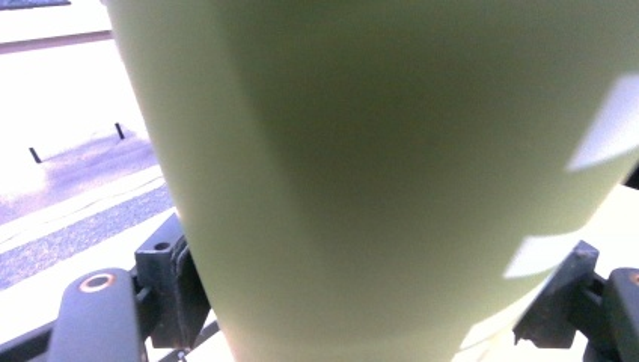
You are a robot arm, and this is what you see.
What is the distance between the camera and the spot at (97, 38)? About 1.27 m.
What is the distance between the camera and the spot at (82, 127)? About 1.36 m.
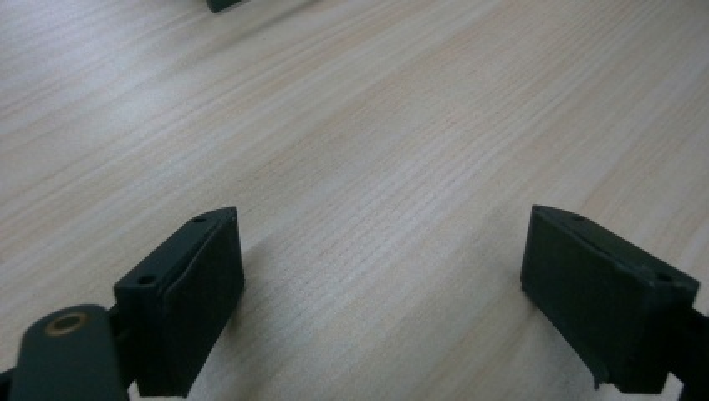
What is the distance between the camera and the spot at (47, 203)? About 0.11 m.
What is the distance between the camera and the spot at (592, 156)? About 0.12 m.
